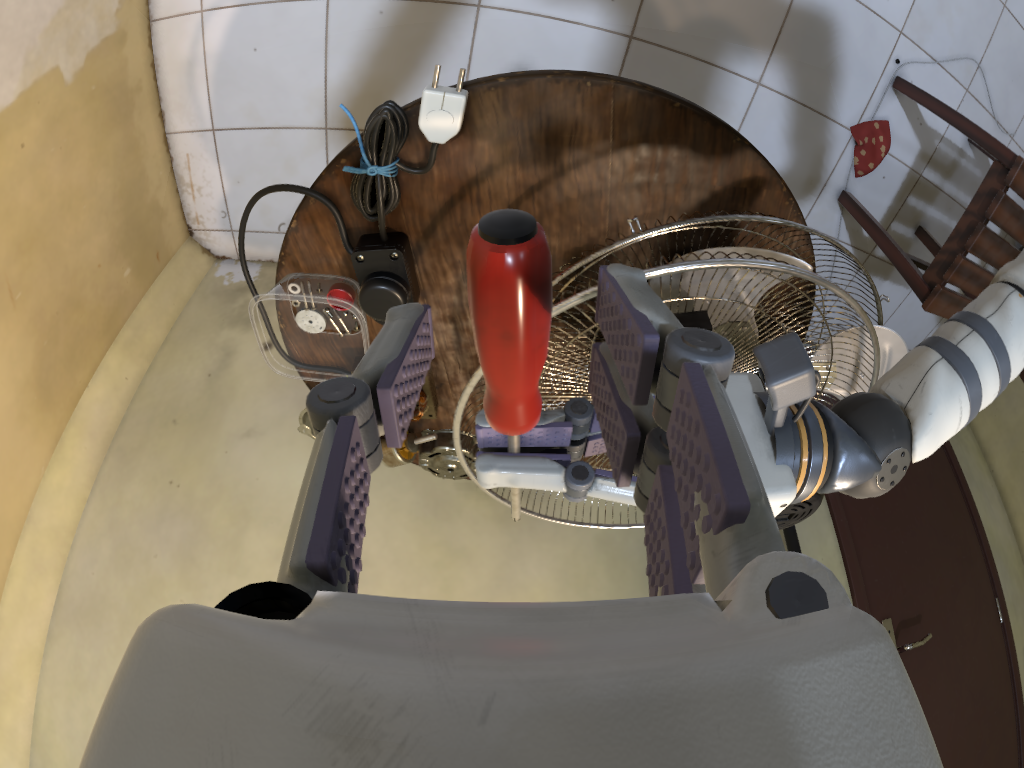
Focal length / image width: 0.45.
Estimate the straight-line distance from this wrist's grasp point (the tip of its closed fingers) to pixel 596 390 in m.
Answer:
0.03

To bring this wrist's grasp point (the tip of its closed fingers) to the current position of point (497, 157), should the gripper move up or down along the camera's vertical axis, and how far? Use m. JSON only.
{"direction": "up", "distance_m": 0.185}

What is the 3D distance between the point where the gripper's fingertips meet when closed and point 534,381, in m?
0.05

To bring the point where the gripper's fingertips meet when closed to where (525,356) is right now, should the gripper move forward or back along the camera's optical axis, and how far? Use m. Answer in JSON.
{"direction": "forward", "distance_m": 0.031}

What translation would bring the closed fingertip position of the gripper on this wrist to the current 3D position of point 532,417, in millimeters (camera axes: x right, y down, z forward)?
(8, 22, 67)

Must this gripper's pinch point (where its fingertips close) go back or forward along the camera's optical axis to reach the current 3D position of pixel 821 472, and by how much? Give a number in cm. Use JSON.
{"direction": "forward", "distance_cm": 8.0}

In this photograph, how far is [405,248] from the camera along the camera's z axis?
41.6 centimetres

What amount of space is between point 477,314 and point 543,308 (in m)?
0.02

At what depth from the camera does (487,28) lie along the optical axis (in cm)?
71.1

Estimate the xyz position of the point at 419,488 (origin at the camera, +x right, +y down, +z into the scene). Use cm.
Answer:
(-17.1, 19.3, 83.3)

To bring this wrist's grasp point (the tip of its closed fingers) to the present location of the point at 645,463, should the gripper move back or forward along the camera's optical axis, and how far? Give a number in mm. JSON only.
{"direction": "back", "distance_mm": 25}

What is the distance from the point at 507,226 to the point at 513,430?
0.10 meters

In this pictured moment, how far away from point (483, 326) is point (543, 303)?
2.1cm

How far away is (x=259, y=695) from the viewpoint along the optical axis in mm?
28

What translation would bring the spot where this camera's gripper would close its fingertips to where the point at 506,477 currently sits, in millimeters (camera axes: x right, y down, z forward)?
(-3, 54, 99)

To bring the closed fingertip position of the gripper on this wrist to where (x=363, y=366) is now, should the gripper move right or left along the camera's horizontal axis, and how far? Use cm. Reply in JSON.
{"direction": "left", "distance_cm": 3.6}

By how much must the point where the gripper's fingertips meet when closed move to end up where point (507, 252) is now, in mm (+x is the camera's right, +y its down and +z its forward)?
(-2, -30, 0)

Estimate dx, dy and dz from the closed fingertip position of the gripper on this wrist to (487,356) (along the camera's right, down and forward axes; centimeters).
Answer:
(-0.9, -0.2, 3.4)

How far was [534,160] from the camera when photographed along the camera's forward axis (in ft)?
1.20

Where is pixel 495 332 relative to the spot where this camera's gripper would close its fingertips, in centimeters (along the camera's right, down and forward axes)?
(-0.6, -0.9, 2.3)
